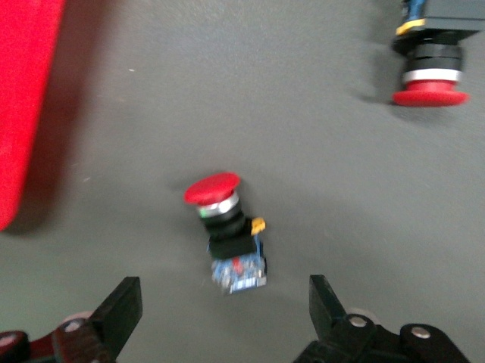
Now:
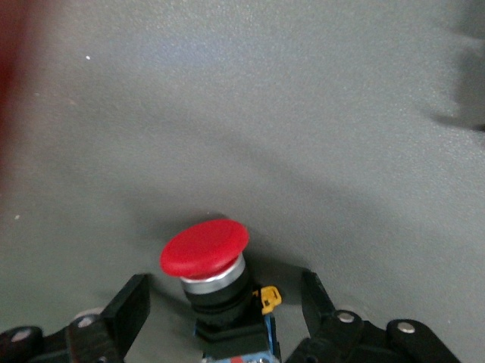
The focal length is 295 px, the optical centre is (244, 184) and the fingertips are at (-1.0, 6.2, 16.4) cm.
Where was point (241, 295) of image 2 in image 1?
[237, 218]
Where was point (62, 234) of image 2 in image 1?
[116, 189]
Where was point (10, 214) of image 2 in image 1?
[82, 177]
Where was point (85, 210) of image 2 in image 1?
[131, 172]
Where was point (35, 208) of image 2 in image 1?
[99, 172]
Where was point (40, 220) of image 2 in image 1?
[101, 181]
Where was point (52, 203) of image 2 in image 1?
[109, 168]
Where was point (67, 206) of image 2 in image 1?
[119, 169]
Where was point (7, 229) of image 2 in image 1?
[80, 188]
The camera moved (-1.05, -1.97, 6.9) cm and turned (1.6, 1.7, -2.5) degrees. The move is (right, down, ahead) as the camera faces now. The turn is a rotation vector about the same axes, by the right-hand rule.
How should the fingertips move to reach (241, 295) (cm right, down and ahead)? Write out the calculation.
Same point in image 1: (237, 218)
Lens distortion: small
With the camera's turn undone = (237, 218) rotated by (-1.6, -1.7, 2.5) degrees = (227, 226)
Shift in y = 226 - 295 = -69 px
Pixels from centre = 226 - 184 = 42 px
Depth = (focal length * move down - pixels from centre * move ahead) / shift = (295 * (-1.97) - 42 * 6.9) / (-69) = (-581.15 - 289.8) / (-69) = -870.95 / (-69) = 12.6 cm
Right of the camera = (x - centre x) * depth / focal length = (241 - 244) * 12.6 / 295 = -0.1 cm
Down from the camera = (y - centre y) * depth / focal length = (295 - 184) * 12.6 / 295 = 4.7 cm
Offset = (right, down, depth) - fingertips = (-0.1, 4.7, 12.6) - (-1.0, 6.2, 16.4) = (0.9, -1.5, -3.8) cm
If I closed now, would that point be between the fingertips? maybe
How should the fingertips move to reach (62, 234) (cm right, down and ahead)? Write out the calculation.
Same point in image 1: (116, 189)
Lens distortion: small
With the camera's turn undone = (116, 189) rotated by (-1.6, -1.7, 2.5) degrees = (105, 192)
Shift in x = 105 - 62 = 43 px
Pixels from centre = 105 - 244 = -139 px
Depth = (focal length * move right - pixels from centre * move ahead) / shift = (295 * (-1.05) - (-139) * 6.9) / 43 = (-309.75 - (-959.1)) / 43 = 649.35 / 43 = 15.1 cm
Right of the camera ≈ -9.5 cm
Down from the camera ≈ 2.6 cm
Offset = (right, down, depth) - fingertips = (-9.5, 2.6, 15.1) - (-1.0, 6.2, 16.4) = (-8.5, -3.6, -1.3) cm
If I closed now, would that point be between the fingertips? no
